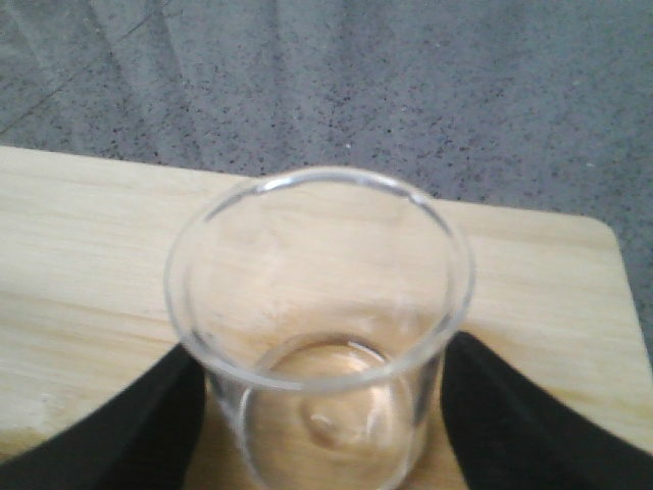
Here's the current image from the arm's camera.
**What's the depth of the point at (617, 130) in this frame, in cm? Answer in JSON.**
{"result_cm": 24.6}

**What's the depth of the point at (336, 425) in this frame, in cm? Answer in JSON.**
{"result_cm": 12.1}

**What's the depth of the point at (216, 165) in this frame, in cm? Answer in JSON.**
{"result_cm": 23.1}

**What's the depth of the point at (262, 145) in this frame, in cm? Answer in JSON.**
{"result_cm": 24.3}

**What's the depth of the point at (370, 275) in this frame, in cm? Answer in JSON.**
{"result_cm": 15.8}

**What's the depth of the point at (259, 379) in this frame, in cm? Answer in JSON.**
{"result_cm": 10.6}

